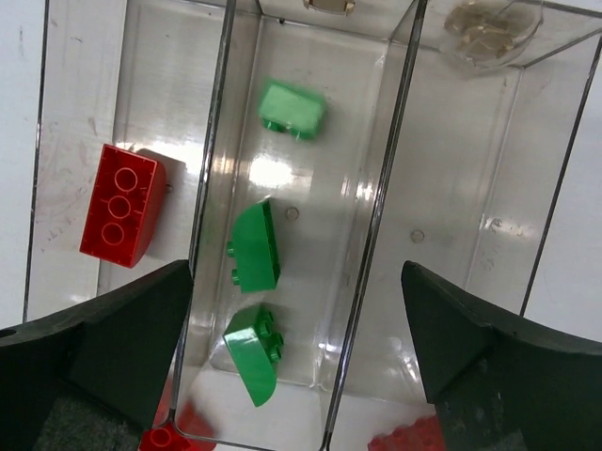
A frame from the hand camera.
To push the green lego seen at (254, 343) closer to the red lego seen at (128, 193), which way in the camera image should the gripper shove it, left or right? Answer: Left
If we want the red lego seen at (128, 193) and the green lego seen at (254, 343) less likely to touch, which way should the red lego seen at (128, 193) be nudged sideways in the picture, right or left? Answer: Left
